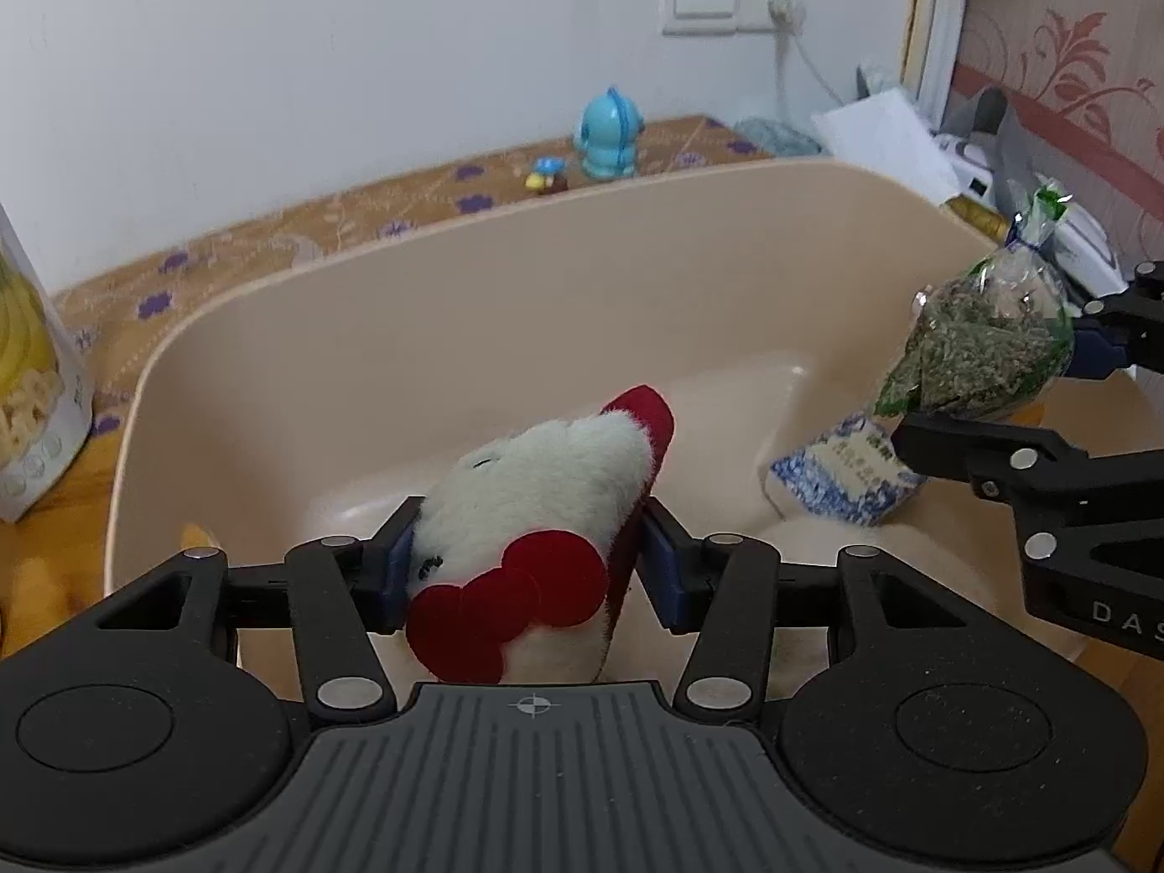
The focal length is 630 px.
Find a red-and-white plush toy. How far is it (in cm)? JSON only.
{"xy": [525, 544], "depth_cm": 10.3}
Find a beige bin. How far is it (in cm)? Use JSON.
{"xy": [310, 400], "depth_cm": 21.5}
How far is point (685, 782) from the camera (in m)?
0.05
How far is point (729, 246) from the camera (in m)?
0.25
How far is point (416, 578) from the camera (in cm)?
11.0
